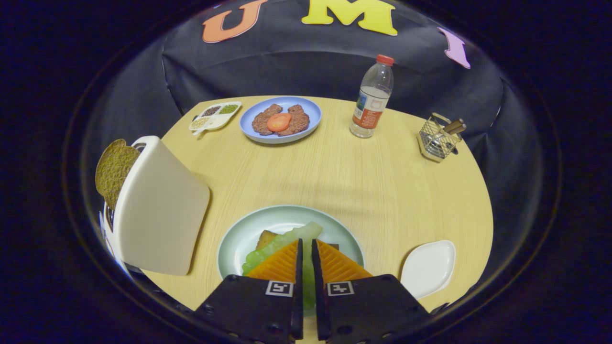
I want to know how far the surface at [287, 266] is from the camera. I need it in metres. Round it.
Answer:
0.09 m.
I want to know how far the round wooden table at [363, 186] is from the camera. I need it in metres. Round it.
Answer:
0.27 m.
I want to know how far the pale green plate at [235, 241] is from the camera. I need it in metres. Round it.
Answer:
0.18 m.
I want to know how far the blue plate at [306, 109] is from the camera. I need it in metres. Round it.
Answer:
0.39 m.
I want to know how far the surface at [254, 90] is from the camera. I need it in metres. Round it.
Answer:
0.55 m.
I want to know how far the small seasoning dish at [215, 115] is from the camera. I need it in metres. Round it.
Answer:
0.38 m.
